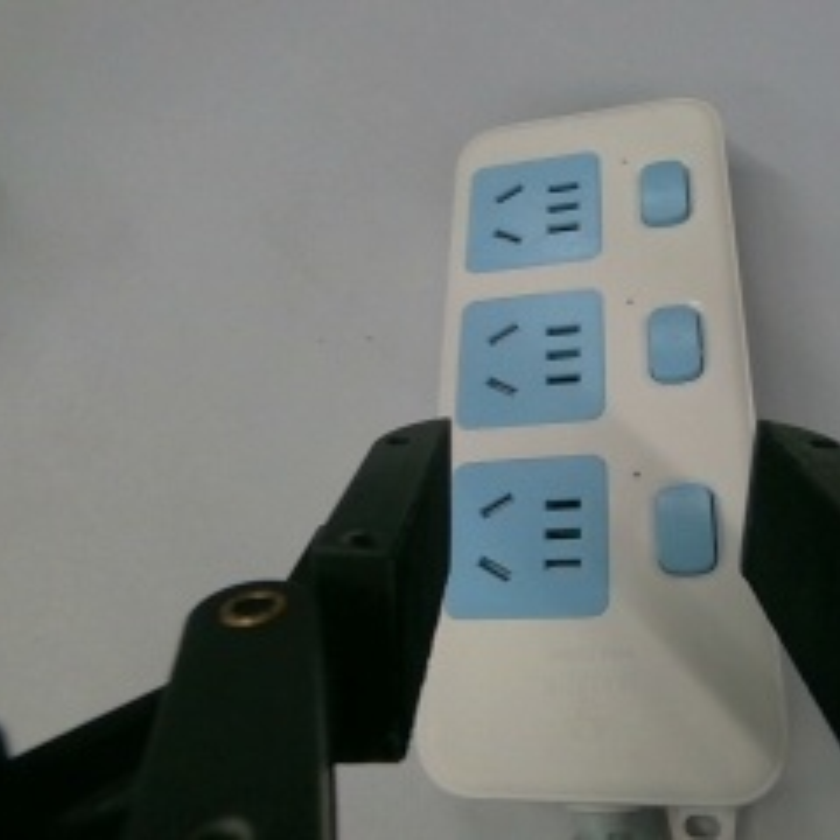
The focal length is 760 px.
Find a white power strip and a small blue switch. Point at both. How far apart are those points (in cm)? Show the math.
White power strip: pixel (603, 673), depth: about 14.4 cm
Small blue switch: pixel (687, 498), depth: about 15.2 cm
Offset in the image plane: about 3.7 cm
Depth offset = 15.2 - 14.4 = 0.8 cm
Straight-line distance = sqrt(offset in the image plane^2 + depth offset^2) = sqrt(3.7^2 + 0.8^2) = 3.8 cm
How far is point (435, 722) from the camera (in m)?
0.148
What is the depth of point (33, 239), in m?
0.284
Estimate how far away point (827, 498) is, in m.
0.083
